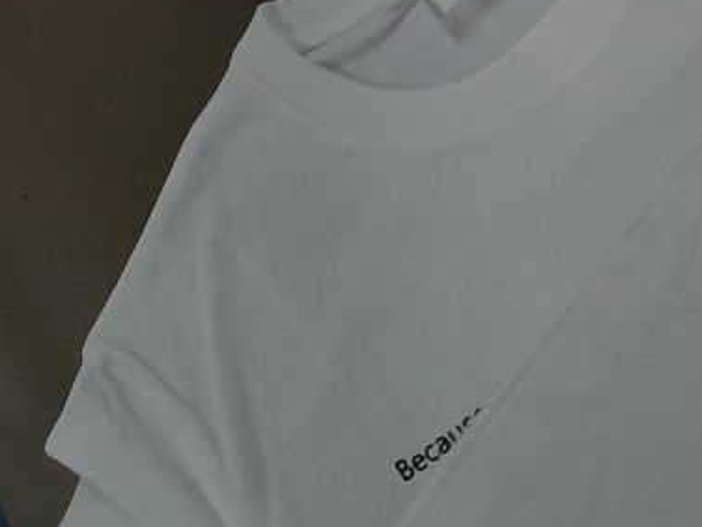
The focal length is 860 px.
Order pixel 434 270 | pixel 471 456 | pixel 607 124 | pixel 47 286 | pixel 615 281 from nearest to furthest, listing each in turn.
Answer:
pixel 471 456 < pixel 615 281 < pixel 607 124 < pixel 434 270 < pixel 47 286

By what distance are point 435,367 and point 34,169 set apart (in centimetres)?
24.8

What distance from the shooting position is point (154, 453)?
40.2 cm

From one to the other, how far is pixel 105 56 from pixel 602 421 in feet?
1.009

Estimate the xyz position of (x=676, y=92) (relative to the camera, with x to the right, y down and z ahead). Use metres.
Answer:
(0.110, -0.058, 0.309)

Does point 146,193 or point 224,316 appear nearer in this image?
point 224,316

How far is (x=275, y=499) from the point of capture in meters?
0.370

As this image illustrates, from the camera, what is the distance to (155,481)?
15.76 inches

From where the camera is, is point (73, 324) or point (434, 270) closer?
point (434, 270)

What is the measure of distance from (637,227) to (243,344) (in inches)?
7.20

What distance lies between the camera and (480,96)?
341 mm

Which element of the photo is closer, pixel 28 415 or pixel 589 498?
pixel 589 498

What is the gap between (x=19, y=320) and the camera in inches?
17.72

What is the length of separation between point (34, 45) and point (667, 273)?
34.9 centimetres

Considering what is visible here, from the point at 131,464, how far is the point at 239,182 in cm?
14.7

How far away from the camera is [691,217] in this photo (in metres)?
0.267

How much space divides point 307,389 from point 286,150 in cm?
10.5

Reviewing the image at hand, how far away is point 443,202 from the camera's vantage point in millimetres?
344

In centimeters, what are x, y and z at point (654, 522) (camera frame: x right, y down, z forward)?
(8.3, 7.1, 24.3)

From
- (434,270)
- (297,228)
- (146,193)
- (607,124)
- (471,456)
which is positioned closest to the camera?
(471,456)

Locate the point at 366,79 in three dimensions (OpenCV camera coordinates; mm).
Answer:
(6, -76, 365)

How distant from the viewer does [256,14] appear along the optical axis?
392 mm

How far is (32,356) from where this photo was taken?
44.4cm
